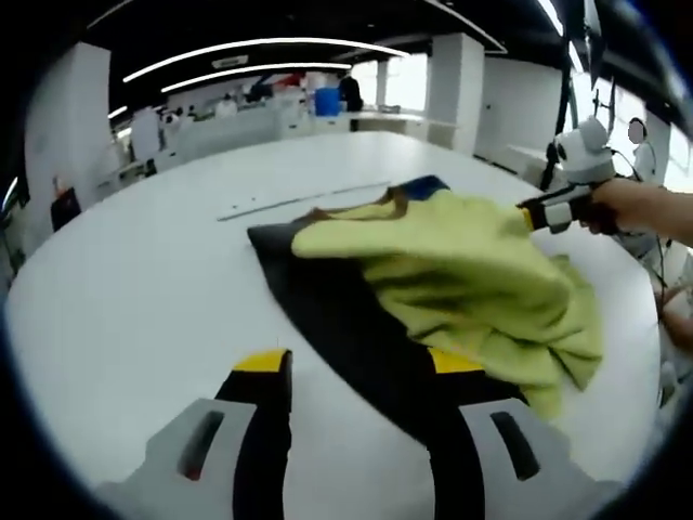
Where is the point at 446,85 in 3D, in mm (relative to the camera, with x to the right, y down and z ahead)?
(1550, -2906, 2877)

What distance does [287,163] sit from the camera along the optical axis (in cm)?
49.0

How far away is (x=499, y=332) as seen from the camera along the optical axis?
0.419 ft

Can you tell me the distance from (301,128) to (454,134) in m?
2.596

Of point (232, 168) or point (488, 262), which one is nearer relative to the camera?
point (488, 262)

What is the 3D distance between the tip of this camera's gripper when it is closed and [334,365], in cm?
2.3

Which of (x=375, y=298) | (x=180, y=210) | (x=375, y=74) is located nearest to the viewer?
(x=375, y=298)

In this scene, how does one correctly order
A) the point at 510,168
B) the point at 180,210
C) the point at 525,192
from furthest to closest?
the point at 510,168, the point at 525,192, the point at 180,210

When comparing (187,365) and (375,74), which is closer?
(187,365)

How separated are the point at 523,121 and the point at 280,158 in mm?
4417

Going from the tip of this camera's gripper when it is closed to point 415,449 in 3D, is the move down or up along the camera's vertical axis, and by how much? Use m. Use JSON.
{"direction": "down", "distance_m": 0.057}

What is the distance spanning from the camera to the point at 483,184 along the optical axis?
0.430 m

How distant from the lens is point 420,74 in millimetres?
3593

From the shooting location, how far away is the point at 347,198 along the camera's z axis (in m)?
0.327

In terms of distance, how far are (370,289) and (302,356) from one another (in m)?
0.069

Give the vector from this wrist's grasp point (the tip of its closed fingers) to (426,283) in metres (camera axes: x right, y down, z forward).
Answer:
(0.049, -0.032, 0.023)

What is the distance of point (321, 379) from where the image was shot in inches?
5.02

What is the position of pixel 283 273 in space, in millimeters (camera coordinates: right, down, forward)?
(-60, 14, 184)

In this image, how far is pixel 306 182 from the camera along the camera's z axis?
381mm

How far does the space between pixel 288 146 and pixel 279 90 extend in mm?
5553

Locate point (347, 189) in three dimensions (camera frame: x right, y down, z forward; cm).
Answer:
(-1.4, -10.7, 35.6)

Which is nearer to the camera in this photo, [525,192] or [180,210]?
[180,210]

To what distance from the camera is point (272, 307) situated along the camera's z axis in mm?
171

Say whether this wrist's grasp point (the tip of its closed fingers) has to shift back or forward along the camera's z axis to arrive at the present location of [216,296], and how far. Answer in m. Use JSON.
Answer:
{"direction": "forward", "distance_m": 0.051}

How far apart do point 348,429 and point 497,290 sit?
12.4 centimetres

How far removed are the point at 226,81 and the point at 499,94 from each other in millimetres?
6063

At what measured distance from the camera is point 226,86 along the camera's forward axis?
3806 millimetres
